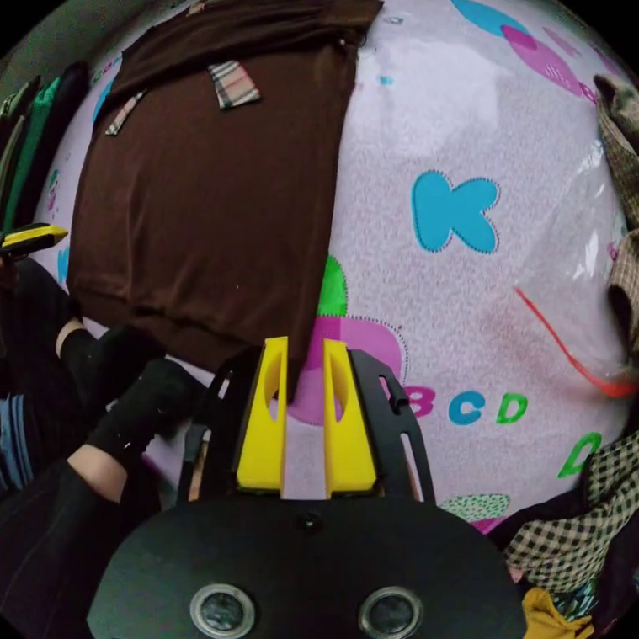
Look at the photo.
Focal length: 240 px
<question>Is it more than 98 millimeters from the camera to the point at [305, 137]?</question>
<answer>yes</answer>
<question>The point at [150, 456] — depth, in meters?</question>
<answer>0.355</answer>
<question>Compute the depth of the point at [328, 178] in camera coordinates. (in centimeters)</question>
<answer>20.0</answer>
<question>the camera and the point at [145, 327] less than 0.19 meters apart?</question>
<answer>no</answer>
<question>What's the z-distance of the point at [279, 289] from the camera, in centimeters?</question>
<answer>22.9</answer>
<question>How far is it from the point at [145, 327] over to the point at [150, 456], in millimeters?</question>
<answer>302</answer>
